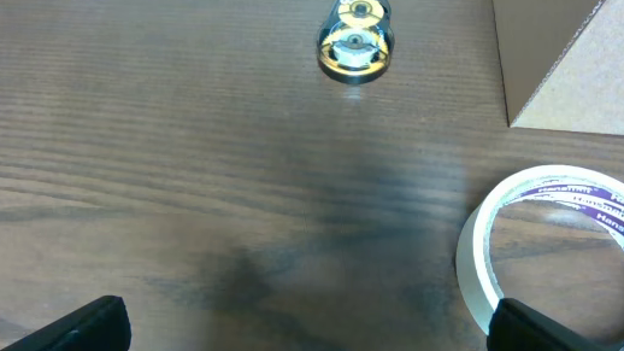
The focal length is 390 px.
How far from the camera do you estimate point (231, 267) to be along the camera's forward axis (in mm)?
188

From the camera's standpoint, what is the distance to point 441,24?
0.842 feet

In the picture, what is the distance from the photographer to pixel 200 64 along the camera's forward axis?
0.247 m

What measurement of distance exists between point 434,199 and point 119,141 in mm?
178

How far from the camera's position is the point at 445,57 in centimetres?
24.4

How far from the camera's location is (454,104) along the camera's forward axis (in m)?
0.228

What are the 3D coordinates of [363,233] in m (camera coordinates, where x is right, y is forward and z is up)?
(0.025, 0.194, -0.029)

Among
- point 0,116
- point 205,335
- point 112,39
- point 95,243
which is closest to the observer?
point 205,335

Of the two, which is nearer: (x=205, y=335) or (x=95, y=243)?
(x=205, y=335)

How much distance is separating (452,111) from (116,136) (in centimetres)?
19.5

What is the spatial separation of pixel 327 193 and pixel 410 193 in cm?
4.3

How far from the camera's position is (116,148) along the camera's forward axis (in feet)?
0.725

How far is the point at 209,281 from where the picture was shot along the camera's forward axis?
18.6 centimetres

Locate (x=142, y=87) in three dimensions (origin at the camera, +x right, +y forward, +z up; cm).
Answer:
(-10.5, 24.1, 5.5)

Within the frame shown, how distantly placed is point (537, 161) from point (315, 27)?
0.157m

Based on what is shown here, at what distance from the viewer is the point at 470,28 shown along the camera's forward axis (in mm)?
255

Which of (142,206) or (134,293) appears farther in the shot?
(142,206)

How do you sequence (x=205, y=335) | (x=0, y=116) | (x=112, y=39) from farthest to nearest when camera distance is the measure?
(x=112, y=39), (x=0, y=116), (x=205, y=335)

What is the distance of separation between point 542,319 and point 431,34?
212mm

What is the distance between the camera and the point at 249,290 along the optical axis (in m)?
0.183

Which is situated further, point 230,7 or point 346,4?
point 230,7

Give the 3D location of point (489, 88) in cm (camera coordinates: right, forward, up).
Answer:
(10.5, 23.2, 5.1)

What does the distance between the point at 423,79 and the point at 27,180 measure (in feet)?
0.770
